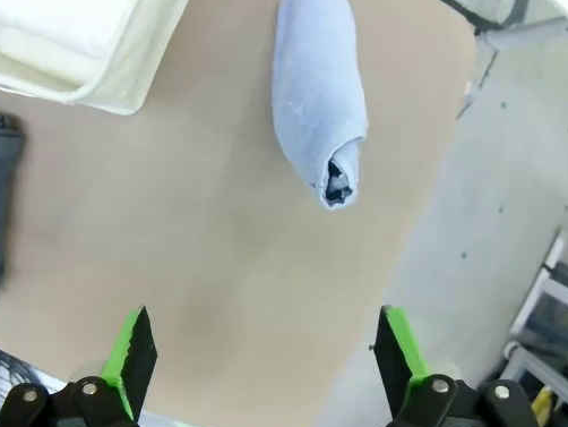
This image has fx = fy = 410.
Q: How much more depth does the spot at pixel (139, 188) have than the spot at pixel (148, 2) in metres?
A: The gap is 0.140 m.
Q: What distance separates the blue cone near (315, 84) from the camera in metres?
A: The depth is 0.290 m.
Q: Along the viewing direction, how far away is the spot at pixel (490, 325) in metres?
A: 1.621 m or so.
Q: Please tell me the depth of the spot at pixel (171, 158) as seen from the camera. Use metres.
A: The depth is 0.405 m.
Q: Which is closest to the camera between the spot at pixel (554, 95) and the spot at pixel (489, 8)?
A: Going with the spot at pixel (489, 8).
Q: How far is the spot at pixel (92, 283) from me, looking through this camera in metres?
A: About 0.419 m from the camera.
